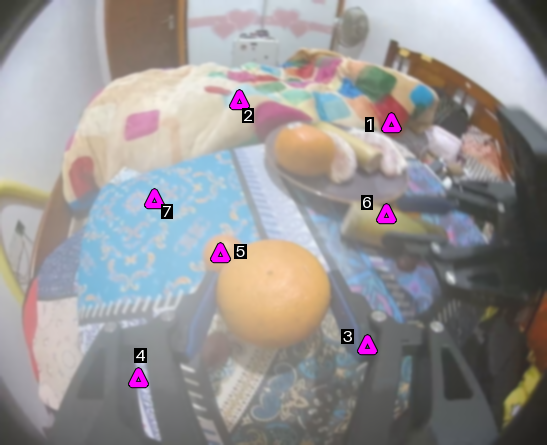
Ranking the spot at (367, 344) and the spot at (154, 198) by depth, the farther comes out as the spot at (154, 198).
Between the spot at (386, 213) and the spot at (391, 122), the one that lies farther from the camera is the spot at (391, 122).
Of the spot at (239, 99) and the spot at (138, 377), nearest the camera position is the spot at (138, 377).
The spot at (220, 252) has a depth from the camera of 15 cm.
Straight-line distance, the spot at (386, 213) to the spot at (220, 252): 15 cm.
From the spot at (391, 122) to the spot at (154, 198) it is 68 cm.
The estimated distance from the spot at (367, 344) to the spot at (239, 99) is 49 cm.
